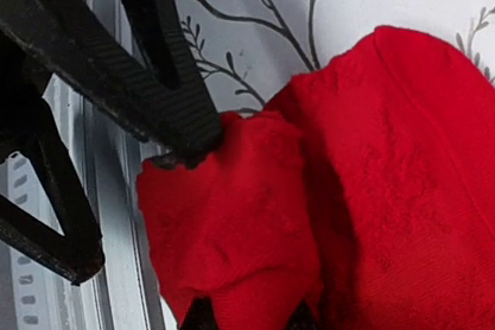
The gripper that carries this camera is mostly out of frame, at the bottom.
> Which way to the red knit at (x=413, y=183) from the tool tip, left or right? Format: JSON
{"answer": "right"}
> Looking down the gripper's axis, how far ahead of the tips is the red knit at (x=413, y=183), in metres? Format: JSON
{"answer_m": 0.01}
